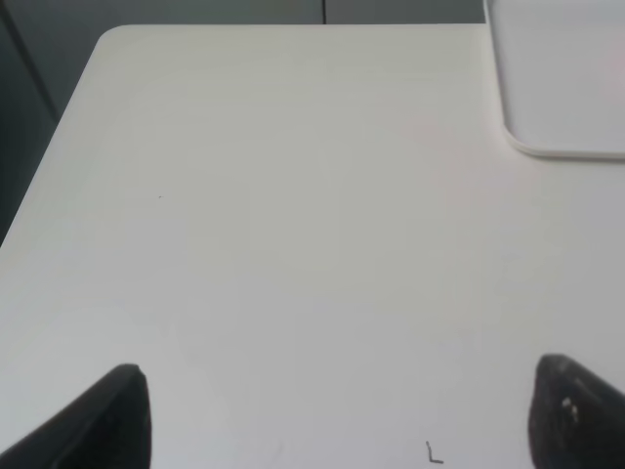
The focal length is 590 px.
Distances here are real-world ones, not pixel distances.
The segment joining pixel (33,268) and pixel (155,79) has a length of 9.5 inches.
In camera coordinates, pixel (250,220) has a depth of 19.2 inches.
The range from the camera to pixel (84,58) is 30.7 inches.
Along the camera's viewing axis, pixel (155,79) is 24.0 inches out.
Of pixel (229,258) and pixel (252,18), the one sitting further away is pixel (252,18).
From the viewpoint of this photo, pixel (33,268) is 18.2 inches away.
